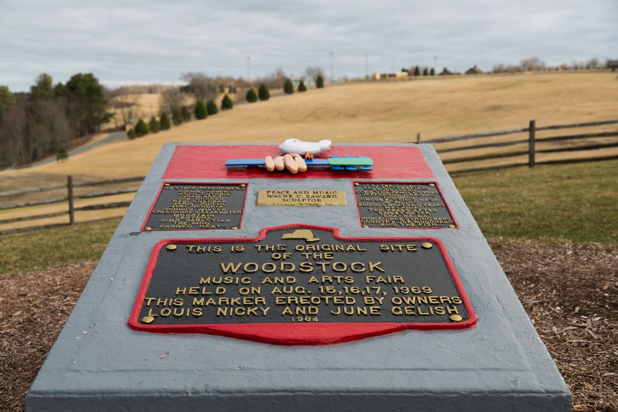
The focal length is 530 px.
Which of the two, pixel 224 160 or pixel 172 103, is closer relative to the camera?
pixel 224 160

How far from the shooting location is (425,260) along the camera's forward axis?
177 inches

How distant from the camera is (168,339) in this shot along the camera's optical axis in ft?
12.3

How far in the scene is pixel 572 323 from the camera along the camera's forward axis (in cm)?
569

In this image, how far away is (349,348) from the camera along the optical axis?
3.68 metres

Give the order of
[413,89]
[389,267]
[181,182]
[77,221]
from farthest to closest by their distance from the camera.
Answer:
[413,89]
[77,221]
[181,182]
[389,267]

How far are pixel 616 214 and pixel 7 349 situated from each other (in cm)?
992

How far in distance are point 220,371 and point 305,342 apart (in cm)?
62

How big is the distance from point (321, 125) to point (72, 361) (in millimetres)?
42446

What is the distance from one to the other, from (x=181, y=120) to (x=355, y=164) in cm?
5469

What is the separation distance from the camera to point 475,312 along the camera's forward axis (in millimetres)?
4012

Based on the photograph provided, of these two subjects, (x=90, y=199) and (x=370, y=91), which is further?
(x=370, y=91)

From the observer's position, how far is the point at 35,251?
10.2m

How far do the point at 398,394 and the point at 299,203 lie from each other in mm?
2302

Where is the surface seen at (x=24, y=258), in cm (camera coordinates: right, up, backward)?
(-519, -97, -962)

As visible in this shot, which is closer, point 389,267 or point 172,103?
point 389,267

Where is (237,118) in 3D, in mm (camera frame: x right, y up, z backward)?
(-7233, 8869, -53625)

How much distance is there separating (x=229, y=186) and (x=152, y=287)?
5.36 ft

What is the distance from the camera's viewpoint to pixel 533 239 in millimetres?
8625

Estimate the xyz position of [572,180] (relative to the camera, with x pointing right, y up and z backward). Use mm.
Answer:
(6841, 658, -13680)

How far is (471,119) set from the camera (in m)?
40.2

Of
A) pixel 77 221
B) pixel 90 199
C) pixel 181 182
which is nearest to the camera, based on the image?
pixel 181 182

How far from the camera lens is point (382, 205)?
524 centimetres
